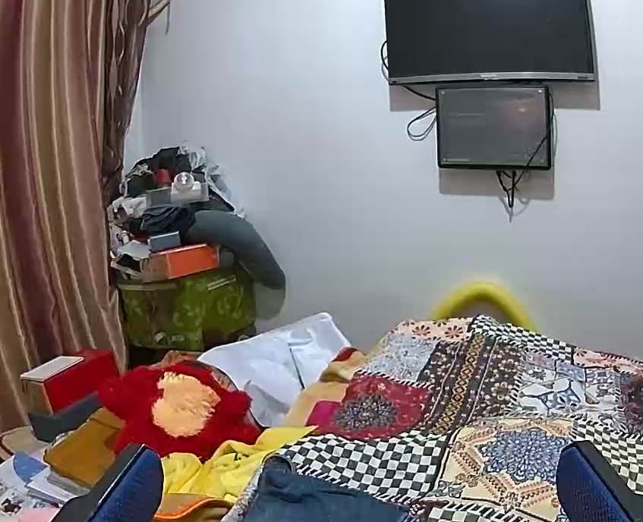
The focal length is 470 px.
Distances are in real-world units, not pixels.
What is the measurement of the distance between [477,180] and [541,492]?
1313 mm

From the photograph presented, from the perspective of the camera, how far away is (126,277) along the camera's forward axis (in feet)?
6.05

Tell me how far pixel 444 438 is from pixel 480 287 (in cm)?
111.5

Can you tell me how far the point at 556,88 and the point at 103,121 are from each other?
1.98 m

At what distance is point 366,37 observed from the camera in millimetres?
1689

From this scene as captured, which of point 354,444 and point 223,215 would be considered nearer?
point 354,444

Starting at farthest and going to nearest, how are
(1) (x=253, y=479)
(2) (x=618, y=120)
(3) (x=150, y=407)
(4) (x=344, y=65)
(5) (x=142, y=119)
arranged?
(5) (x=142, y=119)
(4) (x=344, y=65)
(2) (x=618, y=120)
(3) (x=150, y=407)
(1) (x=253, y=479)

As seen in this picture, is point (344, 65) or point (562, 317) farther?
point (344, 65)

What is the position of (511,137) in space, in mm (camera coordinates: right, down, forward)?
(629, -429, 1446)

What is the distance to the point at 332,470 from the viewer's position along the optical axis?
24.01 inches

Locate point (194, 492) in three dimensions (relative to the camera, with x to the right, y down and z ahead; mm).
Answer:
(-174, 300, 548)

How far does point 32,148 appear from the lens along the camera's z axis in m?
1.64

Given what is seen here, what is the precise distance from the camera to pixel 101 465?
749mm

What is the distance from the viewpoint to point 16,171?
1575mm

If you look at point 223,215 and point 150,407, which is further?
point 223,215

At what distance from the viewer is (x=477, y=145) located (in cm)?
150.6

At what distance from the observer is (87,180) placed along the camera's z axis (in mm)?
1844

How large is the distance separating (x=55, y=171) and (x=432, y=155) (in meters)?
1.53

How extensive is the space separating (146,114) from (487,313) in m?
1.95

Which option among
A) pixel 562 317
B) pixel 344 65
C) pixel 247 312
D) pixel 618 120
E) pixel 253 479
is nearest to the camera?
pixel 253 479

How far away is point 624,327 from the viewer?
1.42 meters

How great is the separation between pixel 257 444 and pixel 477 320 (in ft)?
1.84

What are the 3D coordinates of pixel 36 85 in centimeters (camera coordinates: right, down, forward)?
(-123.3, -78.3, 164.1)
